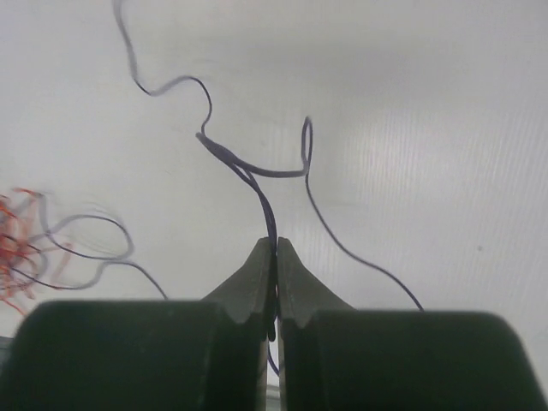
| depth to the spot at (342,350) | 3 centimeters. |
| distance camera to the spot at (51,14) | 30 centimeters. |
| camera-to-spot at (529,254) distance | 30 centimeters. |
